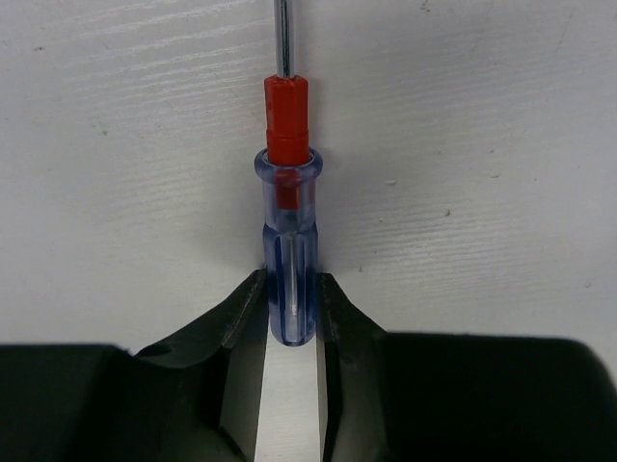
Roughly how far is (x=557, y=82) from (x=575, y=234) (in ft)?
0.202

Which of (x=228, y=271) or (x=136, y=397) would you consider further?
(x=228, y=271)

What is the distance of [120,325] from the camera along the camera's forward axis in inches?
6.50

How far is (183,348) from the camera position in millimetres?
72

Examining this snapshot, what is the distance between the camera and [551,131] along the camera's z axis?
0.118 meters

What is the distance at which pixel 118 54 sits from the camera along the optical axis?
103 mm

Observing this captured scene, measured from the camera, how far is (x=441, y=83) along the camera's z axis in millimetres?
109

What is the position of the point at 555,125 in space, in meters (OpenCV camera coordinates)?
(0.079, -0.035, 0.116)

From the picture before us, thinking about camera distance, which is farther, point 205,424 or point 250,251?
point 250,251

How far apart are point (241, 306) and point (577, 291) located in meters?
0.144

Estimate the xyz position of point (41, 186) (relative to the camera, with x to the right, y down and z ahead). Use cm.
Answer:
(-8.8, -1.7, 12.5)

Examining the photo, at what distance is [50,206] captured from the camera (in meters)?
0.130

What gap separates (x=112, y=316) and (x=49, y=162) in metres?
0.071

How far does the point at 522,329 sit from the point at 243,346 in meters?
0.140

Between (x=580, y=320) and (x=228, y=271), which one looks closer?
(x=228, y=271)

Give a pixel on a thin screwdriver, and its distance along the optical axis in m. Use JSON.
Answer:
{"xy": [287, 231], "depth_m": 0.122}

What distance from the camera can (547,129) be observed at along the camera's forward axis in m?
0.117

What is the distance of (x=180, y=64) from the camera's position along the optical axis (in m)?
0.104
